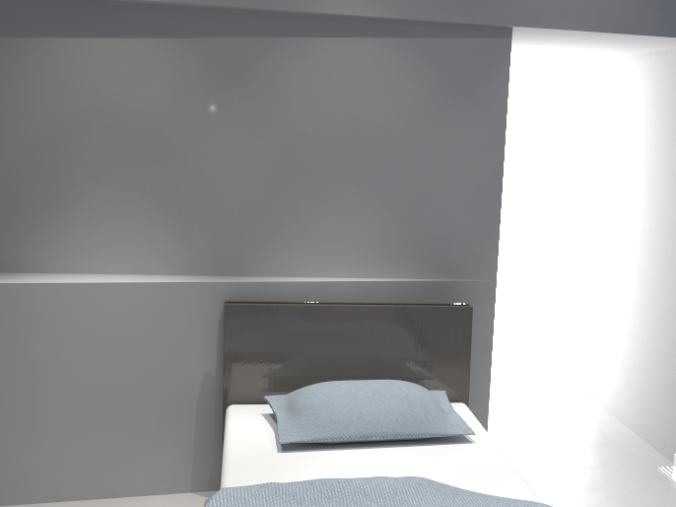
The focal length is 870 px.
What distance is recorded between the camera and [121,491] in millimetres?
3647

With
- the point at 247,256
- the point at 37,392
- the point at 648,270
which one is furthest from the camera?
the point at 648,270

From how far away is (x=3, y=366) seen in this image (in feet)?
11.4

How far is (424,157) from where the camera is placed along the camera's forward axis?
3760 millimetres

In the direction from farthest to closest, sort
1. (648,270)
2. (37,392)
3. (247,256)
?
(648,270)
(247,256)
(37,392)

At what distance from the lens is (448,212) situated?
12.5ft

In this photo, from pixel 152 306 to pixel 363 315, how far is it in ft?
2.79

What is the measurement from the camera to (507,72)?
3.74 m

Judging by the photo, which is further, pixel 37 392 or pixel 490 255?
pixel 490 255

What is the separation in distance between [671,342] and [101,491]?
2.71 m

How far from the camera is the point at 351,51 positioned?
12.0 feet

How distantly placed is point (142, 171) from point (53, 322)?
2.29 ft

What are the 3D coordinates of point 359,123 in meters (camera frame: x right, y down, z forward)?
(0.09, -0.55, 3.71)

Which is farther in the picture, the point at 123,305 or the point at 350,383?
the point at 123,305

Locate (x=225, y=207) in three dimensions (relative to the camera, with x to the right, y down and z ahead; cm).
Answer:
(-47, -19, 371)

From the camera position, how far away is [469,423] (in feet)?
11.1

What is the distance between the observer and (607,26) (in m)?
3.74

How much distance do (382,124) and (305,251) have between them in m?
0.63

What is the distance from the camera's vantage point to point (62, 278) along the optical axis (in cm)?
357

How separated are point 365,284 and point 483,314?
0.57 m

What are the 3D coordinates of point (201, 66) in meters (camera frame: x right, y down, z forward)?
(-0.55, -0.76, 3.62)

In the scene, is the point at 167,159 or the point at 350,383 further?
the point at 167,159

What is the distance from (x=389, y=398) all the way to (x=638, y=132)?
232 cm
